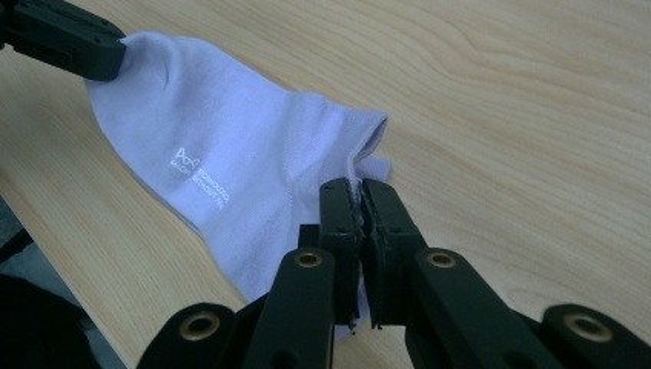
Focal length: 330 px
Q: I want to know how far point (507, 45) is from the sock seen at (223, 162). (in centimetres)
A: 17.9 cm.
Q: From this vantage point, how far off is the sock seen at (223, 162), in centimetres?
A: 17.0 cm.
Q: Compute the depth of point (530, 89) in camera coordinates. (in centimetres)
A: 18.3 cm.
Q: Which is closer to the camera if you compare point (396, 295) and point (407, 168)?
A: Point (396, 295).
Q: How far is point (85, 208) from me, looking through this camera, in centimetres?
A: 18.7 cm.
Q: Checking: how far is point (318, 73) from my camera right now, in centimetres?
A: 20.7 cm.
Q: Is point (507, 45) out past 8 cm from the camera? Return a boolean.
A: True
